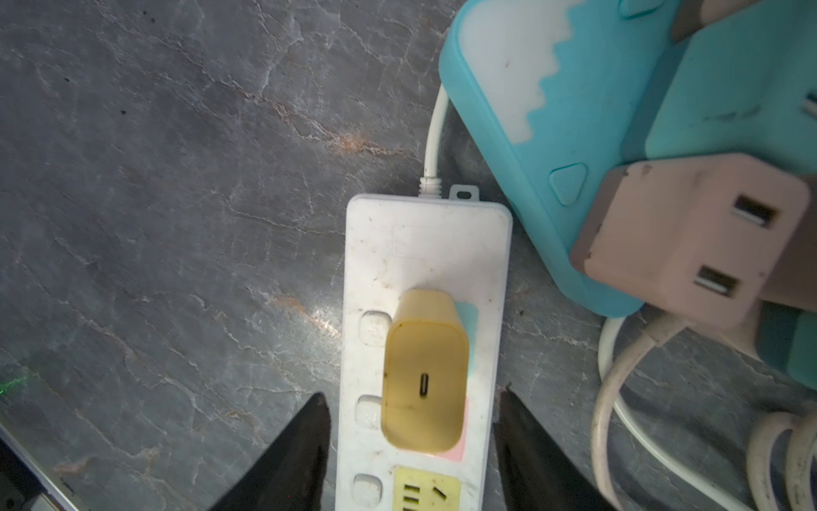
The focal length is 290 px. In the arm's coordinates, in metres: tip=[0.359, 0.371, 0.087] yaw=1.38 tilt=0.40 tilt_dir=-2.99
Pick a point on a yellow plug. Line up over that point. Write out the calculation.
Yellow plug: at (424, 371)
Going straight down, the gripper lands at: (411, 405)
Error right in the picture ≈ 0.004 m
Error up in the picture ≈ 0.012 m
Picture right, in the arm's axes = (cos(yaw), sin(yaw)) = (cos(1.38), sin(1.38)) = (0.190, 0.982)
Picture up, in the arm's axes = (-sin(yaw), cos(yaw)) = (-0.982, 0.190)
Move = error right * picture right + error up * picture up = 0.004 * (0.190, 0.982) + 0.012 * (-0.982, 0.190) = (-0.011, 0.006) m
New position = tip + move = (0.359, 0.371) + (-0.011, 0.006) = (0.348, 0.377) m
Length of the move = sqrt((-0.011)^2 + 0.006^2) = 0.013 m
Already lined up (within 0.02 m)? 0.013 < 0.02, so yes
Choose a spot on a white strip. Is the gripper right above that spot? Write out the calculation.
White strip: at (427, 239)
Going straight down, the gripper lands at: (411, 405)
Error right in the picture ≈ 0.002 m
Error up in the picture ≈ 0.052 m
Picture right, in the arm's axes = (cos(yaw), sin(yaw)) = (cos(1.38), sin(1.38)) = (0.190, 0.982)
Picture up, in the arm's axes = (-sin(yaw), cos(yaw)) = (-0.982, 0.190)
Move = error right * picture right + error up * picture up = 0.002 * (0.190, 0.982) + 0.052 * (-0.982, 0.190) = (-0.051, 0.012) m
New position = tip + move = (0.359, 0.371) + (-0.051, 0.012) = (0.308, 0.383) m
Length of the move = sqrt((-0.051)^2 + 0.012^2) = 0.052 m
Lined up (within 0.02 m)? 0.052 >= 0.02, so no
